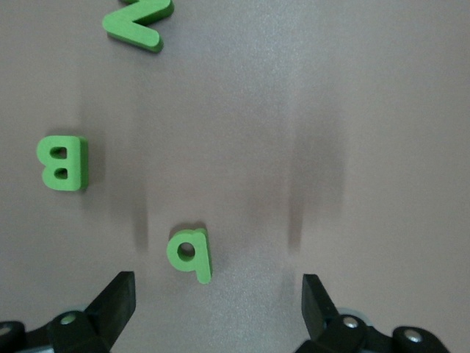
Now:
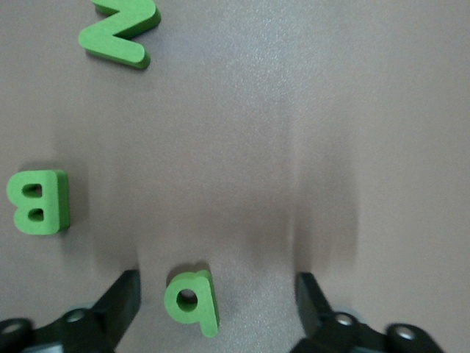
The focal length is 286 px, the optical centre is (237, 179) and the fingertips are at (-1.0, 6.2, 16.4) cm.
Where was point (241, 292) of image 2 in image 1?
[232, 248]
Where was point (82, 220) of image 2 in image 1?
[99, 180]
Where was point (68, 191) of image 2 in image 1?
[88, 155]
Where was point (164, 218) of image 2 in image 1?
[169, 182]
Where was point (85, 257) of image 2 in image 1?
[101, 211]
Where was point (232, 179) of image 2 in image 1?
[229, 151]
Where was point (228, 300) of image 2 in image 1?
[220, 254]
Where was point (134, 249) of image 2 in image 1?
[143, 207]
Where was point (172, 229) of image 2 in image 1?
[176, 191]
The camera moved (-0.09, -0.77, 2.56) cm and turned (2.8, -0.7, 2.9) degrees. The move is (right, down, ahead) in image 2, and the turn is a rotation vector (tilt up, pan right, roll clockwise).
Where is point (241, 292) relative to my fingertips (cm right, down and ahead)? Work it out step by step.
In image 1: (232, 248)
Lens distortion: small
Without the rotation = (232, 248) rotated by (-2.8, 0.7, -2.9) degrees = (239, 263)
Shift in y = 263 - 292 = -29 px
Pixels from centre = 263 - 179 = 84 px
Depth = (focal length × move down - pixels from centre × move ahead) / shift = (286 × (-0.77) - 84 × 2.56) / (-29) = (-220.22 - 215.04) / (-29) = -435.26 / (-29) = 15.0 cm
Right of the camera = (x - centre x) × depth / focal length = (241 - 237) × 15.0 / 286 = 0.2 cm
Down from the camera = (y - centre y) × depth / focal length = (292 - 179) × 15.0 / 286 = 5.9 cm
Offset = (right, down, depth) - fingertips = (0.2, 5.9, 15.0) - (-1.0, 6.2, 16.4) = (1.2, -0.3, -1.4) cm
Would the fingertips close on that exact spot? yes
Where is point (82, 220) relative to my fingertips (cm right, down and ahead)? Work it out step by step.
In image 1: (99, 180)
Lens distortion: small
Without the rotation = (99, 180) rotated by (-2.8, 0.7, -2.9) degrees = (104, 201)
Shift in x = 104 - 82 = 22 px
Pixels from centre = 104 - 237 = -133 px
Depth = (focal length × move right - pixels from centre × move ahead) / shift = (286 × (-0.09) - (-133) × 2.56) / 22 = (-25.74 - (-340.48)) / 22 = 314.74 / 22 = 14.3 cm
Right of the camera = (x - centre x) × depth / focal length = (82 - 237) × 14.3 / 286 = -7.8 cm
Down from the camera = (y - centre y) × depth / focal length = (220 - 179) × 14.3 / 286 = 2.1 cm
Offset = (right, down, depth) - fingertips = (-7.8, 2.1, 14.3) - (-1.0, 6.2, 16.4) = (-6.8, -4.1, -2.1) cm
Would the fingertips close on that exact spot? no
